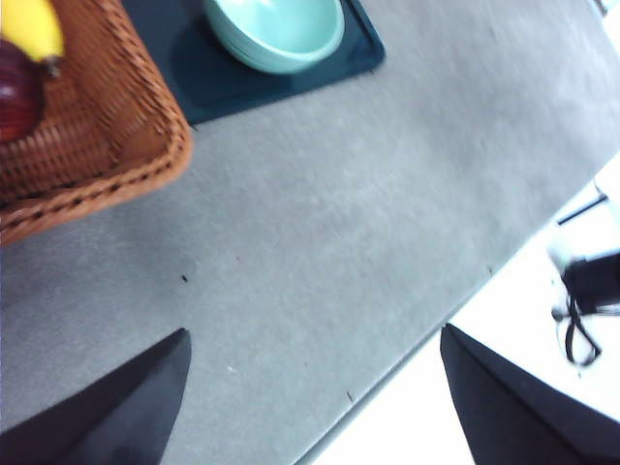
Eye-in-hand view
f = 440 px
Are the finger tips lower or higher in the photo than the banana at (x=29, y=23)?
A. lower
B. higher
A

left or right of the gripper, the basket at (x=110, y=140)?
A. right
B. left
B

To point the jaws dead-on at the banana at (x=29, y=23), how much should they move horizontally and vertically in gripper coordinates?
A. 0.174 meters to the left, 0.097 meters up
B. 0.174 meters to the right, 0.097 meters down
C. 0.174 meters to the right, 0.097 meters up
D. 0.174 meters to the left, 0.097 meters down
A

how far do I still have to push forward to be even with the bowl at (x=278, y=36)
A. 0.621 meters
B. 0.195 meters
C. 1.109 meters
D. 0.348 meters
D

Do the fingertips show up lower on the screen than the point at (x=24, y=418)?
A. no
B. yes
A

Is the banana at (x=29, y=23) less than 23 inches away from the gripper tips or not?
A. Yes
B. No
A

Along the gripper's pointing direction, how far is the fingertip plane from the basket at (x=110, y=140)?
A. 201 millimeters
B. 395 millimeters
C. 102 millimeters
A

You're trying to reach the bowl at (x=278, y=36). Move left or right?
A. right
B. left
B

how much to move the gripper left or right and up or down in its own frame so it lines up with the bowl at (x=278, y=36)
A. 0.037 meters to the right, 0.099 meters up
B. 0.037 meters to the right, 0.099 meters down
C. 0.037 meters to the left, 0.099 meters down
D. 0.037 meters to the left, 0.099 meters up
D

